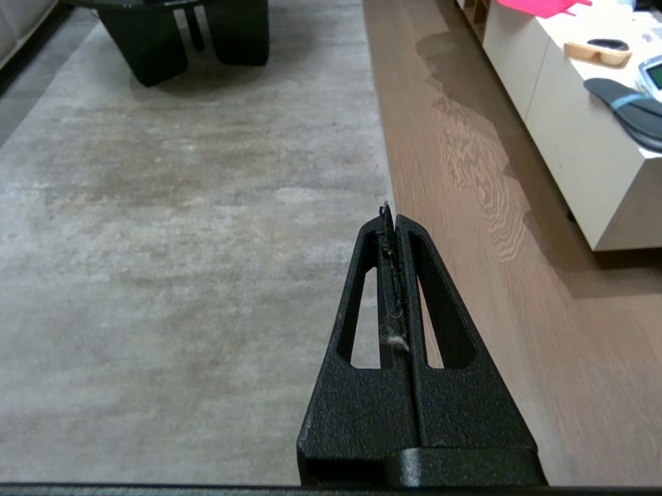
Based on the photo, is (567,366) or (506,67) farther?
(506,67)

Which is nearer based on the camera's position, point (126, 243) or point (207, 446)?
point (207, 446)

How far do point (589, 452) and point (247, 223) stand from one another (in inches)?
41.81

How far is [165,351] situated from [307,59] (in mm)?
1503

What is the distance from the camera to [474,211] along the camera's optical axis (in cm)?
136.0

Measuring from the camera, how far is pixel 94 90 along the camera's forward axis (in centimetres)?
198.0

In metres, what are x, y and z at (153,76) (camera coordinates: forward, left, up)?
(1.941, 0.759, 0.731)

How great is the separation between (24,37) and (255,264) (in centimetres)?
172.4

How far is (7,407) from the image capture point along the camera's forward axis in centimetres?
103.7

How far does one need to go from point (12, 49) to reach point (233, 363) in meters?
1.852

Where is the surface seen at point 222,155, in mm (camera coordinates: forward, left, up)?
(1619, 391, 330)

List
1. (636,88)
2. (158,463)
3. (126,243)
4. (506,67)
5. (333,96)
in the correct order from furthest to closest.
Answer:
(333,96) → (506,67) → (126,243) → (636,88) → (158,463)

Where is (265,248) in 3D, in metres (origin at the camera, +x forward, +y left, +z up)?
(1.307, 0.191, -0.004)

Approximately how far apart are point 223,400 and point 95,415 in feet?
0.944

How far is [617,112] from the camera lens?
93.0cm

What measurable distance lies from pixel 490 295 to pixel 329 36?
1.632 meters

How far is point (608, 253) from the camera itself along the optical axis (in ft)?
3.986

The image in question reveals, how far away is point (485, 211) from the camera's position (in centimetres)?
135.7

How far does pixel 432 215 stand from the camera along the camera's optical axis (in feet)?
4.437

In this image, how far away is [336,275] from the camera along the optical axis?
48.25 inches

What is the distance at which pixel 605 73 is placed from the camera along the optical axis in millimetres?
1088

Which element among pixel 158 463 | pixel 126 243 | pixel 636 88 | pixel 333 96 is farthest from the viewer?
pixel 333 96

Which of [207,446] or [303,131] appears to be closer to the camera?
[207,446]
